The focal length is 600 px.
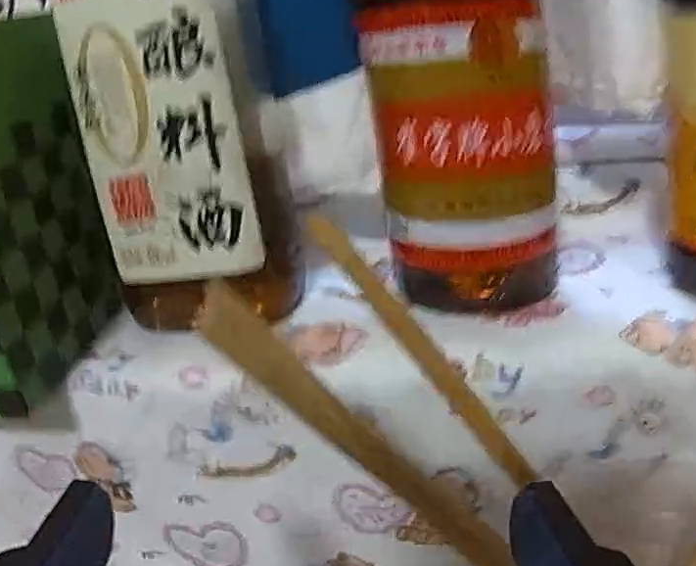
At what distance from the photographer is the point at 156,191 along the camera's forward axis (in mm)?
193

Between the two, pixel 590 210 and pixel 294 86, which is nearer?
pixel 294 86

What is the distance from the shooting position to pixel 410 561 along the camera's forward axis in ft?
0.686

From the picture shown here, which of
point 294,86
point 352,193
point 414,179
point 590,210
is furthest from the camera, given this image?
point 590,210

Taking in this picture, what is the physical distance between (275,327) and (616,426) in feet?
0.397

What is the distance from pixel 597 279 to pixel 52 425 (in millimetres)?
211

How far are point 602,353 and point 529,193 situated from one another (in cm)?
5.5

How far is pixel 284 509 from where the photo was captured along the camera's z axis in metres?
0.205

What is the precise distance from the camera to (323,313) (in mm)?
212

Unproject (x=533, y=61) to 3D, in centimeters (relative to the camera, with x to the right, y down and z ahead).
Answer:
(5.7, -6.8, 16.8)

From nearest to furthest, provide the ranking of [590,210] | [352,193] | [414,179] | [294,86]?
[414,179], [294,86], [352,193], [590,210]

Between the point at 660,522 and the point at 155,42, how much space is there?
0.236 m

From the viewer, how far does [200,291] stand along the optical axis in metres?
0.207

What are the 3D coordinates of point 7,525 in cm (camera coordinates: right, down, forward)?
(-16.0, 11.2, 23.2)

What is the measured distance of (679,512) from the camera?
0.180m

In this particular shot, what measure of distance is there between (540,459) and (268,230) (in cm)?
12.0

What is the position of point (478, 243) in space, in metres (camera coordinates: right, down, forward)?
(0.041, -0.013, 0.186)

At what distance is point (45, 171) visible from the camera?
0.193 m

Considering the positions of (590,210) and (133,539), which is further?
(590,210)

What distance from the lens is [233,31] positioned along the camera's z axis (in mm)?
180

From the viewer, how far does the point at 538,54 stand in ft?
0.556

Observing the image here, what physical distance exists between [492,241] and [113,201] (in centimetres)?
12.9

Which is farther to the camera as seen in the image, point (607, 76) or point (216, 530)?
point (216, 530)
